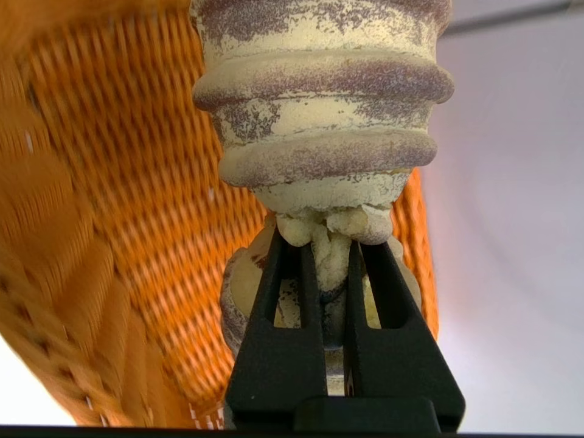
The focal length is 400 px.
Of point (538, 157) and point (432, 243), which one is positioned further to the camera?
point (432, 243)

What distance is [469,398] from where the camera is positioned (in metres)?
0.301

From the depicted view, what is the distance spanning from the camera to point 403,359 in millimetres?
70

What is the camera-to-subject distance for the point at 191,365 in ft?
0.770

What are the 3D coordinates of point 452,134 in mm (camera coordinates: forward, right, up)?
(201, 82, 43)

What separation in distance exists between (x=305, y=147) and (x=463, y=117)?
0.483ft

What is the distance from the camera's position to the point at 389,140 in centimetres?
7.6

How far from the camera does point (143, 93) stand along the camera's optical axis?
195 millimetres

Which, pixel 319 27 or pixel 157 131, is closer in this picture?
pixel 319 27

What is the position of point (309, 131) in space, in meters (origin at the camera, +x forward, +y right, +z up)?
(0.076, 0.003, 0.017)

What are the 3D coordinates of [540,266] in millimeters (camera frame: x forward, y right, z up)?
(202, 127, -25)

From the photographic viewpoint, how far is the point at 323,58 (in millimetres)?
70

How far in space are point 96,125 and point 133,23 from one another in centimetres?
5.2

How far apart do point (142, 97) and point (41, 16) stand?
2.00 inches

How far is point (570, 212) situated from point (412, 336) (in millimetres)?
158

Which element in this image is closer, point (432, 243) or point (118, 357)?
point (118, 357)

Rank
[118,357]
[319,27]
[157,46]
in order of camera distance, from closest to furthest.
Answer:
1. [319,27]
2. [118,357]
3. [157,46]

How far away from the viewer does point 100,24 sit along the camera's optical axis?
0.579 ft

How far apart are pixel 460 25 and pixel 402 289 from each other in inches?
5.66

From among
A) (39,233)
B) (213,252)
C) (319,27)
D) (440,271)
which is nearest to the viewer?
(319,27)

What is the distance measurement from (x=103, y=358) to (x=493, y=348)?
22.9 cm

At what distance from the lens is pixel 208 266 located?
0.230 m

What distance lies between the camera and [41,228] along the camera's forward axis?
0.144m
